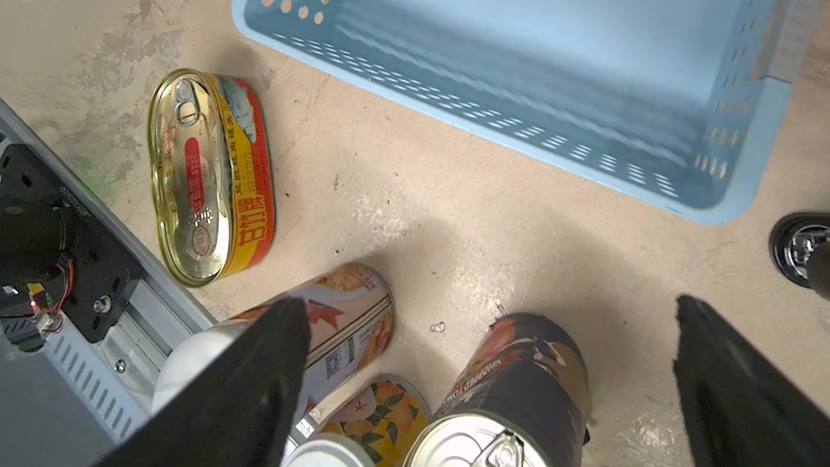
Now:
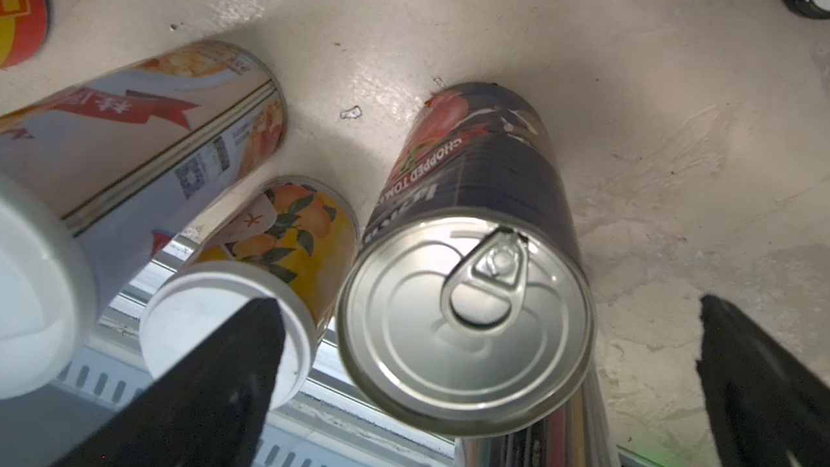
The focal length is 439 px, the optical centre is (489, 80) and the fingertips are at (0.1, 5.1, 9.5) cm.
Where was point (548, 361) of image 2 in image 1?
out of view
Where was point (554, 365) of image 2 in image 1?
out of view
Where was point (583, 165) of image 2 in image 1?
[619, 402]
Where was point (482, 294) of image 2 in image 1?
out of view
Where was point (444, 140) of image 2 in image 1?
[491, 360]
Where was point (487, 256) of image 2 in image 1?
[496, 451]
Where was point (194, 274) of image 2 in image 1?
[319, 440]
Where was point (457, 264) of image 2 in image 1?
[478, 454]
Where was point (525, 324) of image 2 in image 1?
out of view
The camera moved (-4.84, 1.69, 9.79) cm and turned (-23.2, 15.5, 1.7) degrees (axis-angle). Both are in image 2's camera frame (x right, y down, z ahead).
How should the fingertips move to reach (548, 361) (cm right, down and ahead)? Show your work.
Same point in image 1: out of view, so can't triangulate
Depth by eye ≈ 13.0 cm
Right of the camera ≈ 1.8 cm
Down from the camera ≈ 7.8 cm
From the fingertips = (right, down, depth) − fingertips = (1.8, 7.8, 13.0) − (0.1, 5.1, 9.5) = (1.7, 2.7, 3.5) cm
Between the fingers? no
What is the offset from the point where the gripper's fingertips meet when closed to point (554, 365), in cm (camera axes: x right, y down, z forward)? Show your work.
Same point in image 1: out of view, so can't triangulate
Depth by eye ≈ 13.0 cm
Right of the camera ≈ 1.9 cm
Down from the camera ≈ 7.9 cm
From the fingertips = (right, down, depth) − fingertips = (1.9, 7.9, 13.0) − (0.1, 5.1, 9.5) = (1.8, 2.8, 3.5) cm
Between the fingers? no
